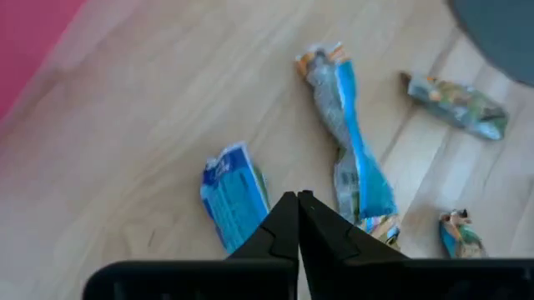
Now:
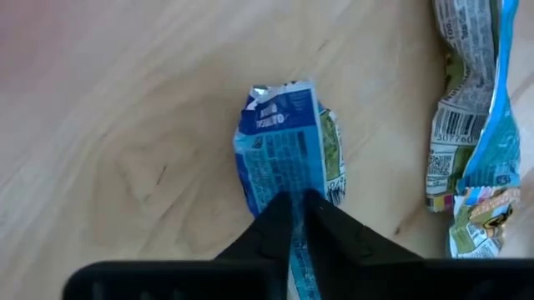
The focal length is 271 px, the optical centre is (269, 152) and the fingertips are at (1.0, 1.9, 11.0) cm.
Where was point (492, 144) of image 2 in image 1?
[372, 189]
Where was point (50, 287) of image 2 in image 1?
out of view
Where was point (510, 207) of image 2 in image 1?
[397, 229]
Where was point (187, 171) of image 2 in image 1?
[169, 233]
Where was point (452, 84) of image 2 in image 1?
[339, 154]
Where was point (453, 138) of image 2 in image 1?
[348, 188]
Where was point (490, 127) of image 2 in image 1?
[365, 179]
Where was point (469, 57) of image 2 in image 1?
[340, 138]
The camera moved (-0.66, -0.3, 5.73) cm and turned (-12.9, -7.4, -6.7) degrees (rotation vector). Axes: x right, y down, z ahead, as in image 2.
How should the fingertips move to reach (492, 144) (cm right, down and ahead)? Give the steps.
Same point in image 1: (372, 189)
Lens distortion: small
Without the rotation = (372, 189) rotated by (12.9, 7.4, 6.7) degrees = (411, 143)
Shift in x = 411 - 492 = -81 px
Pixels from centre = 411 - 269 = 142 px
Depth = (focal length · move right - pixels from centre · move ahead) / shift = (271 · (-0.66) - 142 · 5.73) / (-81) = (-178.86 - 813.66) / (-81) = -992.52 / (-81) = 12.3 cm
Right of the camera ≈ 10.3 cm
Down from the camera ≈ -0.4 cm
Offset = (right, down, depth) - fingertips = (10.3, -0.4, 12.3) - (1.0, 1.9, 11.0) = (9.3, -2.3, 1.3) cm
Between the fingers? no
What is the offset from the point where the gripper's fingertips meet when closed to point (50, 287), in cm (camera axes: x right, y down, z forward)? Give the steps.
Same point in image 1: out of view, so can't triangulate
Estimated depth ≈ 9.9 cm
Right of the camera = (x - centre x) · depth / focal length = (50 - 269) · 9.9 / 271 = -8.0 cm
Down from the camera = (y - centre y) · depth / focal length = (287 - 152) · 9.9 / 271 = 4.9 cm
Offset = (right, down, depth) - fingertips = (-8.0, 4.9, 9.9) - (1.0, 1.9, 11.0) = (-9.0, 3.0, -1.1) cm
Between the fingers? no
